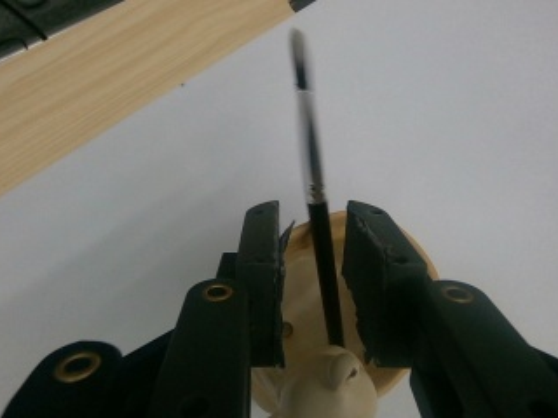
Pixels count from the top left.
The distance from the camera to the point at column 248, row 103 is 24.6 centimeters.
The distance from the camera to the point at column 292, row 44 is 26.5 centimeters.
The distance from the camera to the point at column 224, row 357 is 5.5 centimeters.
